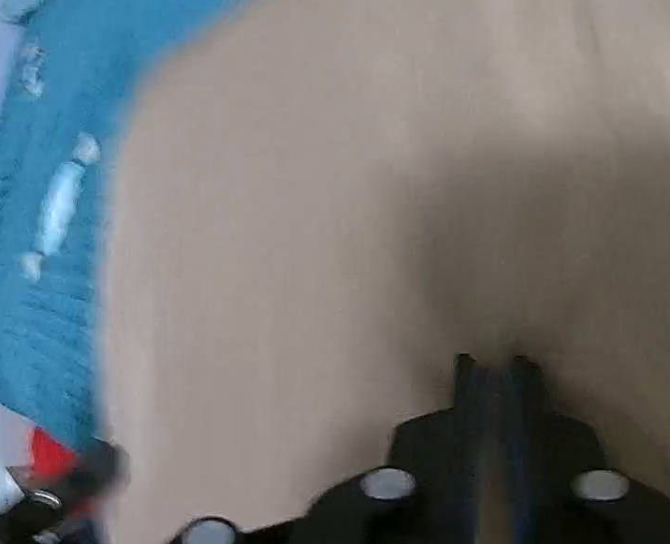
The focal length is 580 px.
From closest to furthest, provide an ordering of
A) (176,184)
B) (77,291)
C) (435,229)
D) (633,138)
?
1. (633,138)
2. (435,229)
3. (176,184)
4. (77,291)

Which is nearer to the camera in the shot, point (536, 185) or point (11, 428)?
point (536, 185)

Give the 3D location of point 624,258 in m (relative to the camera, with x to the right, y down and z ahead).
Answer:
(0.062, -0.002, 0.116)

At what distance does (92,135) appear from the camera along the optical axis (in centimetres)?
44.9

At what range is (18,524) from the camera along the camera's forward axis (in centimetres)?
17.7

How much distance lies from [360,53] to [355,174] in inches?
1.61

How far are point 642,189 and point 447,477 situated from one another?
0.251 ft

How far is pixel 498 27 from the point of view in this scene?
14.6cm

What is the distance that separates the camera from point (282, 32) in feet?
0.669

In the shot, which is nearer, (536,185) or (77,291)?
(536,185)

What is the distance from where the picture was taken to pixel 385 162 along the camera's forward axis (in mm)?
162

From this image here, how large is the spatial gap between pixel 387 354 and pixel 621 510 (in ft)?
0.280

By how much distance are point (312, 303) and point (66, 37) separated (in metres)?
0.638

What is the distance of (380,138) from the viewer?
0.540 feet

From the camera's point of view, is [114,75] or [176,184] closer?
[176,184]

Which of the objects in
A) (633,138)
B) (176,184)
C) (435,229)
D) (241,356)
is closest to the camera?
(633,138)

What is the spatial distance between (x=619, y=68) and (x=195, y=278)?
0.155 meters

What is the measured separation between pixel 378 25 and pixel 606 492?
151 mm

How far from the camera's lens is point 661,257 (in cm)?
11.1

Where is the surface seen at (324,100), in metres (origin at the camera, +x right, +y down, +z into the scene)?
(-0.005, -0.054, 0.182)

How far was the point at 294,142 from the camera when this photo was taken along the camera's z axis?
18.7cm

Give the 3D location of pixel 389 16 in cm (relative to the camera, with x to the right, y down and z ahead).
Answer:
(1.4, -8.0, 17.2)

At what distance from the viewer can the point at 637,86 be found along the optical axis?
0.389 feet
